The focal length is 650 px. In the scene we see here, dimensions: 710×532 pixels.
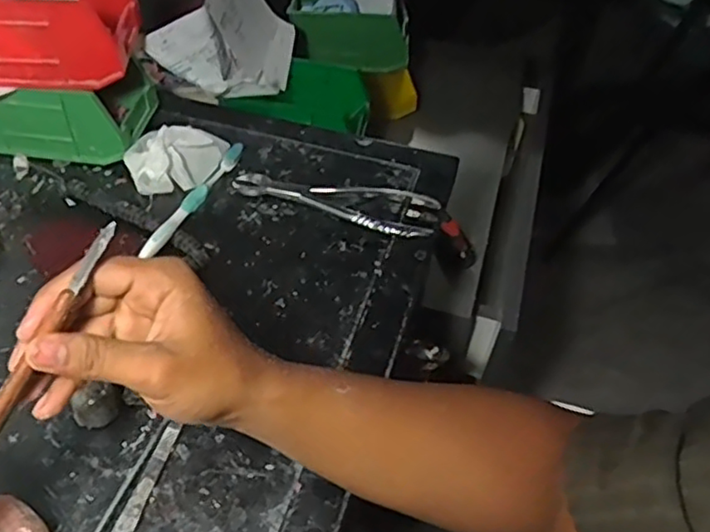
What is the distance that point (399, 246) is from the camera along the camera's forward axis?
58.8cm

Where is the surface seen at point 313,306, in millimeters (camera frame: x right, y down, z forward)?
(-34, 33, 537)

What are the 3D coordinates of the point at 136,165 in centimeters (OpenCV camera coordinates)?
(-20.8, -9.6, 60.7)

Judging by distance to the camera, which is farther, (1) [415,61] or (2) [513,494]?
(1) [415,61]

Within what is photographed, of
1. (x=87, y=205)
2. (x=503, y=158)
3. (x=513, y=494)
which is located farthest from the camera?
(x=503, y=158)

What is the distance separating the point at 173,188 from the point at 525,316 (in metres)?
1.008

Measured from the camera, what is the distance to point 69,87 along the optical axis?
22.81 inches

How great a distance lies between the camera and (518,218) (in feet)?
2.780

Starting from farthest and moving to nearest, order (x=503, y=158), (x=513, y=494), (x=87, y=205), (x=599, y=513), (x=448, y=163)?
(x=503, y=158) → (x=448, y=163) → (x=87, y=205) → (x=513, y=494) → (x=599, y=513)

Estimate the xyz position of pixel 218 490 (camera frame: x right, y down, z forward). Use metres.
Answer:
(-0.091, 0.150, 0.434)

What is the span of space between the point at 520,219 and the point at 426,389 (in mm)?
459

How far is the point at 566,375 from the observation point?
4.609 feet

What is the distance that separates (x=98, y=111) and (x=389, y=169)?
28.5 centimetres

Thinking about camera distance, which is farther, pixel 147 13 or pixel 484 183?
pixel 147 13

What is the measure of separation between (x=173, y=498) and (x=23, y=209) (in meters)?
0.329

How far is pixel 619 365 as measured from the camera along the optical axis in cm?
139.5

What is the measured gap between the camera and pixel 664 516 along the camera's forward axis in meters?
0.357

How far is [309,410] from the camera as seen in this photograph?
38.6 cm

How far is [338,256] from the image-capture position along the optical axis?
57.9 cm

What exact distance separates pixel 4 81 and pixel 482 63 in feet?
2.290

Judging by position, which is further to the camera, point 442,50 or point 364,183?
point 442,50

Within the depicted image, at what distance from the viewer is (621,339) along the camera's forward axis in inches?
56.35

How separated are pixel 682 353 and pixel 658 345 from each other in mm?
44
